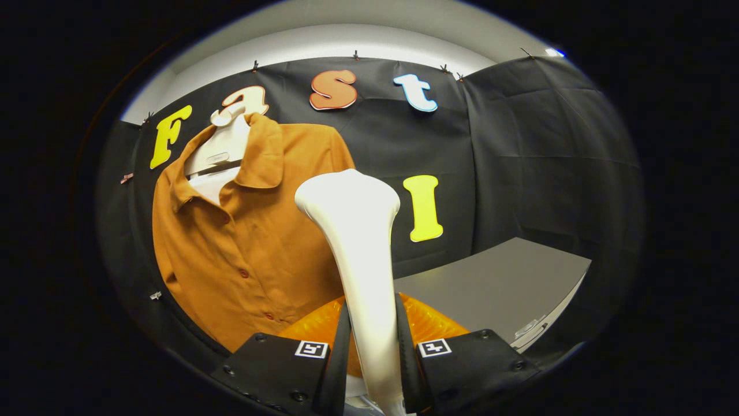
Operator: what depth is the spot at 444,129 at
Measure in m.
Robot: The spot at 444,129 sits about 0.80 m away.
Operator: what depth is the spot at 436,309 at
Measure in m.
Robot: The spot at 436,309 sits about 0.30 m away.
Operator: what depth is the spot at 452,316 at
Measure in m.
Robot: The spot at 452,316 sits about 0.27 m away.
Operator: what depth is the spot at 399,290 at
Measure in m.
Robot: The spot at 399,290 sits about 0.38 m away.
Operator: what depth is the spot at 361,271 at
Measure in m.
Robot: The spot at 361,271 sits about 0.11 m away.
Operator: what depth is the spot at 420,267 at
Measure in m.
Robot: The spot at 420,267 sits about 0.89 m away.
